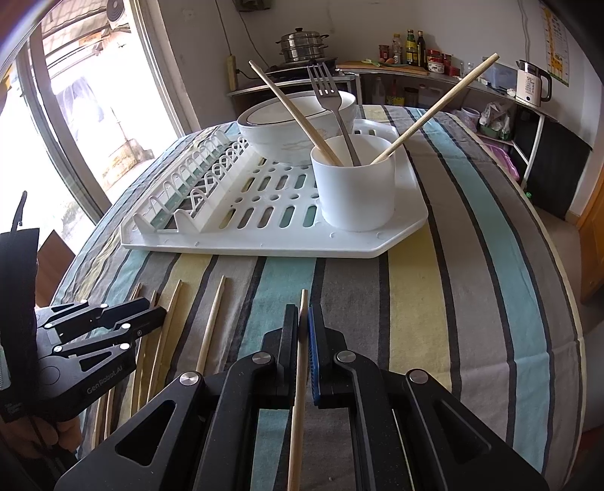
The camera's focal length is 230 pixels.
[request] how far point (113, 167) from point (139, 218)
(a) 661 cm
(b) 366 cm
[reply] b
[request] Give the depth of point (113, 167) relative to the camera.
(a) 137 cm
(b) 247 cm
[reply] b
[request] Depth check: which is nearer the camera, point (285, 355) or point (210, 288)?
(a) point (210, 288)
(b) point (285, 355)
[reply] b
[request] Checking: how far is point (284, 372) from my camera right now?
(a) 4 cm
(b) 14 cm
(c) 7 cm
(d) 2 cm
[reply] c
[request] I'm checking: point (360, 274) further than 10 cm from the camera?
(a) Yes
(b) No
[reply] a
